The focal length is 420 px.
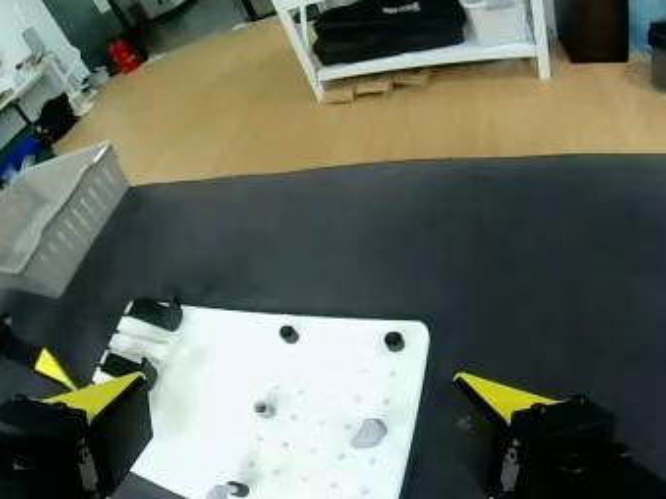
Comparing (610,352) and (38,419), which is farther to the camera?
(610,352)

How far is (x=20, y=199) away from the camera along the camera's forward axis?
650mm

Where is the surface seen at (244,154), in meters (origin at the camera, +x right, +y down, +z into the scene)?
(-0.422, -0.457, 1.931)

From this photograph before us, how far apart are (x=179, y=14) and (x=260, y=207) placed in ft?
13.48

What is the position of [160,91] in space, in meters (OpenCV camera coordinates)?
(-1.417, -1.302, 3.045)

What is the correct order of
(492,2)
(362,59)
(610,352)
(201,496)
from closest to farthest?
(610,352) < (201,496) < (492,2) < (362,59)

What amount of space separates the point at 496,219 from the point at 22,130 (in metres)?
4.07

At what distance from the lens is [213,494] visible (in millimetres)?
243

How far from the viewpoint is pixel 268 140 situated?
6.365 ft

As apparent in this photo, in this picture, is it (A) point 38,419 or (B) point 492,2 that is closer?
(A) point 38,419

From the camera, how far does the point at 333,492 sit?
225mm

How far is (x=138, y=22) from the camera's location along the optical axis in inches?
141.83

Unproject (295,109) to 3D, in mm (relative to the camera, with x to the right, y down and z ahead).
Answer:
(-189, -724, 2058)

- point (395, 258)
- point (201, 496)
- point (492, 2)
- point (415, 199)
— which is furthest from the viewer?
point (492, 2)

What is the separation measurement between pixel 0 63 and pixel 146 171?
2864 millimetres

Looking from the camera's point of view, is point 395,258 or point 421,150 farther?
point 421,150

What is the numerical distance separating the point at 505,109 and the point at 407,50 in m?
0.56

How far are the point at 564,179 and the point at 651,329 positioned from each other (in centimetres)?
15.4

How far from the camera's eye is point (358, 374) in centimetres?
27.3

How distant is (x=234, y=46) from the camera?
3.11 meters

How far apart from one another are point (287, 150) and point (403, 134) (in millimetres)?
529

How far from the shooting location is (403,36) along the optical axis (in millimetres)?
1725

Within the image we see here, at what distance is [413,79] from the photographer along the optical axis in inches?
71.96
